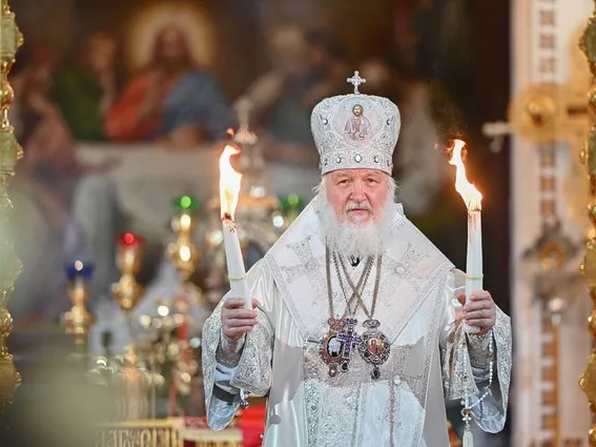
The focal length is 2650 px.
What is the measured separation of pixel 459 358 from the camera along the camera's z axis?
9334mm

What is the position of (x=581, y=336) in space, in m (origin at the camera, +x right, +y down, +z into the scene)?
(2.16, 0.85, 20.13)

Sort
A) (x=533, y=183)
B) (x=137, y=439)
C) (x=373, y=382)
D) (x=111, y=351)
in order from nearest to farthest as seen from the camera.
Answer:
(x=373, y=382) → (x=137, y=439) → (x=111, y=351) → (x=533, y=183)

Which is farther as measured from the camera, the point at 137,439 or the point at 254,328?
the point at 137,439

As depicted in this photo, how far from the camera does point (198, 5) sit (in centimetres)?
2328

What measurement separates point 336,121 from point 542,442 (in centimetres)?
1041

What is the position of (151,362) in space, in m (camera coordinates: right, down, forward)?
(-0.87, 0.83, 15.81)

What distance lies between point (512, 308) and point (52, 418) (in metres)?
11.8

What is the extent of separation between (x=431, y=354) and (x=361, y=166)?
73cm

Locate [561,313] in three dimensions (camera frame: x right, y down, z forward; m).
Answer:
(1.99, 0.68, 19.95)

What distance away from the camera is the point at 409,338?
31.2 feet

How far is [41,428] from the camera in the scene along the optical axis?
286 inches

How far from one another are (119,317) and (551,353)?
10.8 ft

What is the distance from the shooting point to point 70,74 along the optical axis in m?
23.1

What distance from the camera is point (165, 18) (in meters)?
23.5

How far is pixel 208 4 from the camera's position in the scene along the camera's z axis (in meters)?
23.2

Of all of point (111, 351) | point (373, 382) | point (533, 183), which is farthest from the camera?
point (533, 183)

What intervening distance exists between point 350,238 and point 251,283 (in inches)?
17.3

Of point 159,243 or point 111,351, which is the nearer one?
point 111,351

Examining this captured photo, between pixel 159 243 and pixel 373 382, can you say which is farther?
pixel 159 243

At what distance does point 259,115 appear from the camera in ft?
75.1

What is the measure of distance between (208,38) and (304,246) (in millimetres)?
13508

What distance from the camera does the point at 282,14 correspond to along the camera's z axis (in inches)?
907
